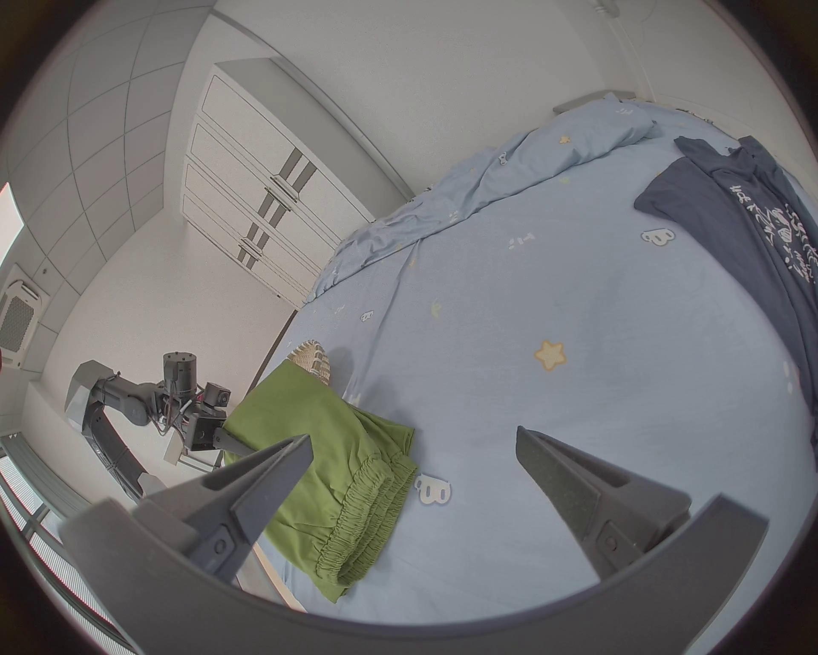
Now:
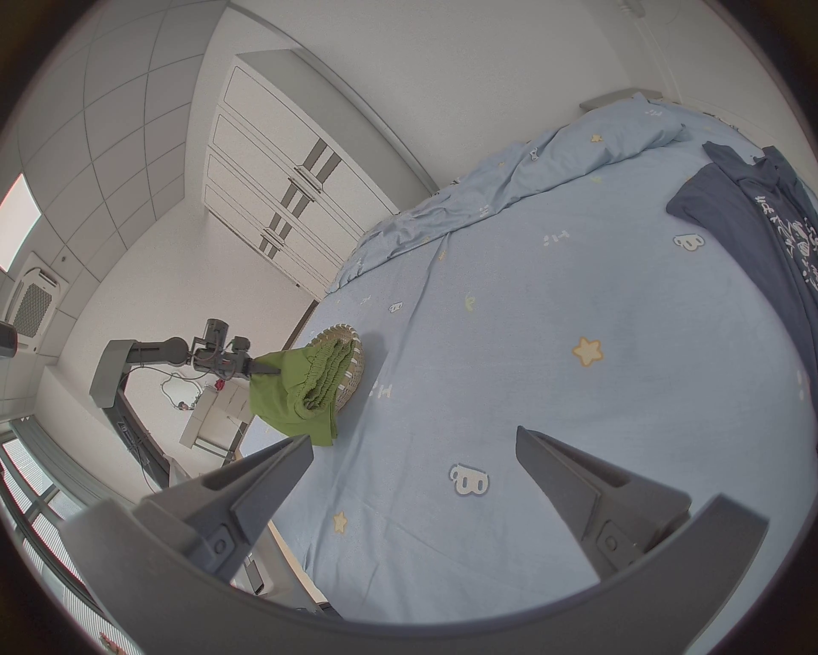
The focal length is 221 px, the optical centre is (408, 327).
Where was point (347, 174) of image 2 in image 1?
[322, 183]
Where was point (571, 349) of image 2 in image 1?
[533, 353]
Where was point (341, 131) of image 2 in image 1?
[316, 140]
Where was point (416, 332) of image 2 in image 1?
[385, 340]
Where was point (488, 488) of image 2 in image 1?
[450, 497]
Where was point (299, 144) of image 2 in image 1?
[275, 153]
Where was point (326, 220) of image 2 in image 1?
[303, 229]
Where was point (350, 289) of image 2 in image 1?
[326, 298]
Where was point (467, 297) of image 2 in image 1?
[434, 303]
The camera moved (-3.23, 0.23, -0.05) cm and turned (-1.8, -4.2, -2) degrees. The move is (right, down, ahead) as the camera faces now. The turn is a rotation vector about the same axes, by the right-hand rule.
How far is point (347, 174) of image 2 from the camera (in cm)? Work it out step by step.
Same point in image 1: (322, 183)
Lens distortion: too large to triangulate
Estimated depth: about 112.3 cm
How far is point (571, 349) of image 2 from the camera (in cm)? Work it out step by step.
Same point in image 1: (533, 353)
Lens distortion: too large to triangulate
Estimated depth: about 22.6 cm
